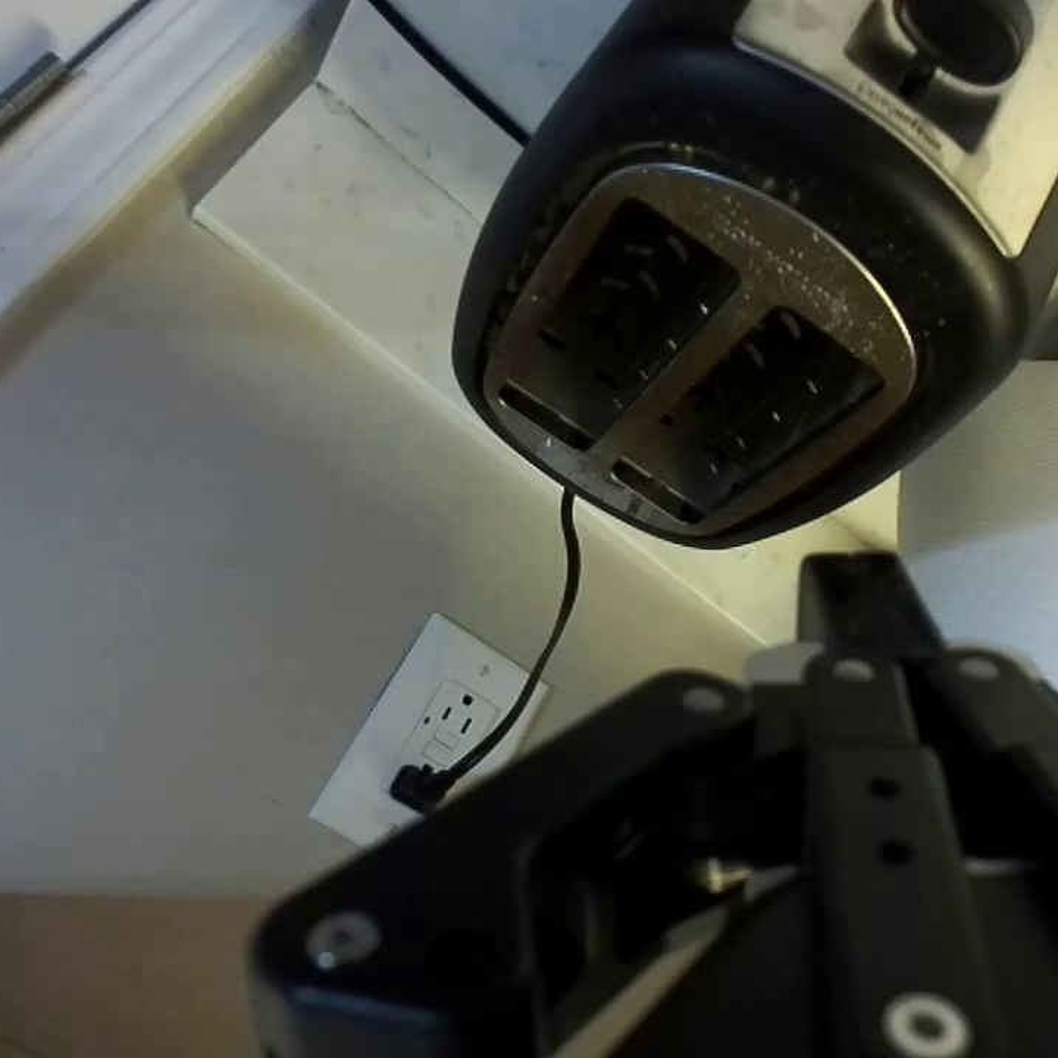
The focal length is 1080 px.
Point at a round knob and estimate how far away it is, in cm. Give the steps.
Position in the image: (983, 41)
Edge pixels: (913, 42), (1024, 42)
Apparent span = 1024 - 913 = 111 px
Real span ≈ 2.9 cm
Distance = focal length × real span / apparent span = 1080 × 2.9 / 111 = 28.2 cm
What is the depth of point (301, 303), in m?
0.59
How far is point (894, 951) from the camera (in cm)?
7.5
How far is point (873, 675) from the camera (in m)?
0.13
